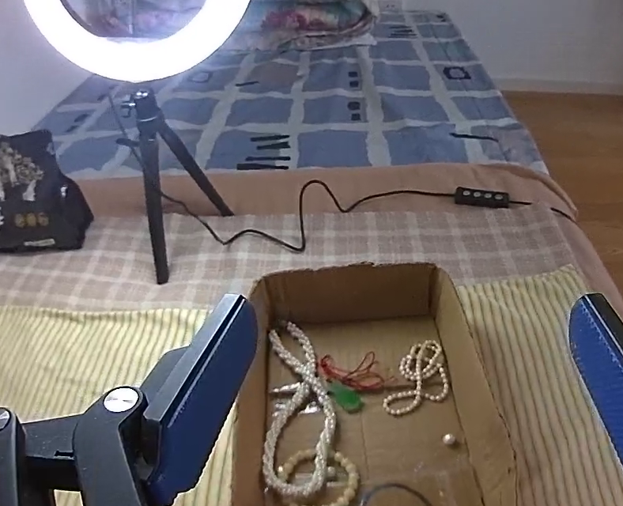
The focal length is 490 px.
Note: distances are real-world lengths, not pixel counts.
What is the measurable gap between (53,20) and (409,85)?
2.419 feet

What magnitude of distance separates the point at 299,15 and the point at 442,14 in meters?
0.58

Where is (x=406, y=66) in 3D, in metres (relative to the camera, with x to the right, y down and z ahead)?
(0.210, -0.423, 1.038)

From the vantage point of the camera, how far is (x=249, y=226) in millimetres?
587

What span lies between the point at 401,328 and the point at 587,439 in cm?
19.4

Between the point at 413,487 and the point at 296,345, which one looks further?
the point at 296,345

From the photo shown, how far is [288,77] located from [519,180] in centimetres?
58.5

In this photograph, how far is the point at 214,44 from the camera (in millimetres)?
410

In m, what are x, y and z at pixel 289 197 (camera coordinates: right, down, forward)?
(-0.028, -0.071, 0.628)

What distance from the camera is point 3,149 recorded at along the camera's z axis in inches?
20.02

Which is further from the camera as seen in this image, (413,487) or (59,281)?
(59,281)

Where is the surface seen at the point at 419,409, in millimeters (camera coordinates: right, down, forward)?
(82, 130, 377)

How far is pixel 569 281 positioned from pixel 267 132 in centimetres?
55.1

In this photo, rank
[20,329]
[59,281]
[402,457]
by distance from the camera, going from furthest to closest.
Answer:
[59,281], [20,329], [402,457]

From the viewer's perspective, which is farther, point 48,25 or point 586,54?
point 586,54

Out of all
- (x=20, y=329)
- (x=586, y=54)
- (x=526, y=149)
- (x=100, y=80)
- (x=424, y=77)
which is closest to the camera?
(x=20, y=329)

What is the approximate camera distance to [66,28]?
407 millimetres

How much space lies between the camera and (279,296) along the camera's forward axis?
0.44 m

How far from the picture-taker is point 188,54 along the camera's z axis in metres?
0.42

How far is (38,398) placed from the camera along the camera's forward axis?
0.41 metres

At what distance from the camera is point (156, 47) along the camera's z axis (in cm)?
41.6

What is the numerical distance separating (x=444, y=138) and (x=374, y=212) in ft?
0.84

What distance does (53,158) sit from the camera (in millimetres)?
517
